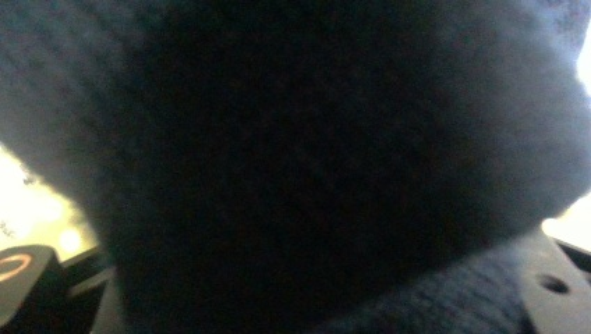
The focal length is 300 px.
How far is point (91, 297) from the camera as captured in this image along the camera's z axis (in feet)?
0.20

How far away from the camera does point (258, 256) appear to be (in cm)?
5.1

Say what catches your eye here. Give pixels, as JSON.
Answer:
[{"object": "dark knit", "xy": [300, 155]}]

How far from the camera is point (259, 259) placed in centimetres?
5.1

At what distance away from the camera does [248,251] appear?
51mm
